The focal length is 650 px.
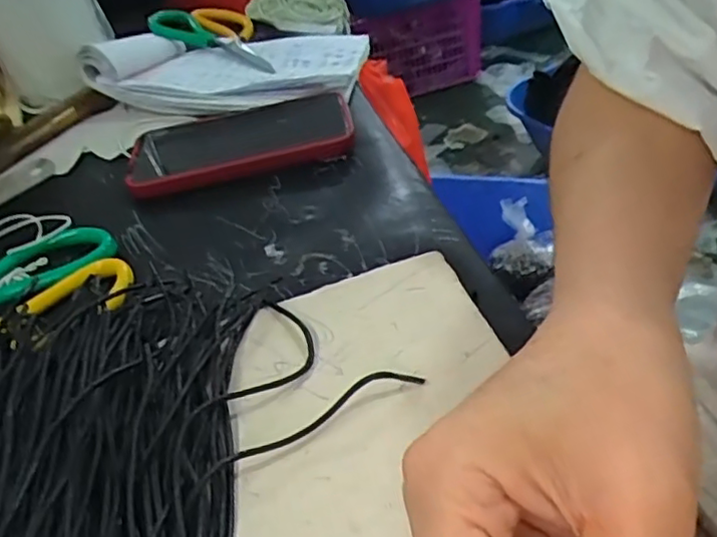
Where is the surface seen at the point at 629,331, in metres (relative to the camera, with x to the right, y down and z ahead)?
(0.071, 0.016, 0.171)

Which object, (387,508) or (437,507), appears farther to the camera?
(387,508)

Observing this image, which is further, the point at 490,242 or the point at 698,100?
the point at 490,242

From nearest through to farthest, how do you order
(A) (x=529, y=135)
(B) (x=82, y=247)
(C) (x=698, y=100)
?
(C) (x=698, y=100) → (B) (x=82, y=247) → (A) (x=529, y=135)

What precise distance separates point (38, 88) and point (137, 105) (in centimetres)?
14.3

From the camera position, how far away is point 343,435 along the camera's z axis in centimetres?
26.2

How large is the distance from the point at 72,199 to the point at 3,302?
0.361ft

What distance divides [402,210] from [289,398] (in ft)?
0.55

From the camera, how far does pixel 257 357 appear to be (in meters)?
0.30

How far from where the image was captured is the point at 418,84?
2.26m

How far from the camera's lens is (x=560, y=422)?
15.4 centimetres

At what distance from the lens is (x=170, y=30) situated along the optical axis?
2.088 feet

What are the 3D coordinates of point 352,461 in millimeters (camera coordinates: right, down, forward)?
(-2, 75, 254)

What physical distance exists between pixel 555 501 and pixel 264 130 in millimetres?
442

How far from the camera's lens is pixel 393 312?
311 millimetres

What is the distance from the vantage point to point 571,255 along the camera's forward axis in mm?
227

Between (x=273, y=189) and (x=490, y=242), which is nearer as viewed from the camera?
(x=273, y=189)

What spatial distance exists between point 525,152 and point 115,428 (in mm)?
1776

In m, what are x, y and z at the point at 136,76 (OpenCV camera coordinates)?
(-0.187, -0.162, 0.552)

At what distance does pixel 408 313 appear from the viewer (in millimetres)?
311

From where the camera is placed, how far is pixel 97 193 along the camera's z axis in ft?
1.58

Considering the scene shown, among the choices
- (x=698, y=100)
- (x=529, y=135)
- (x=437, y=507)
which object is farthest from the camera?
(x=529, y=135)

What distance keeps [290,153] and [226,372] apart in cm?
20.9
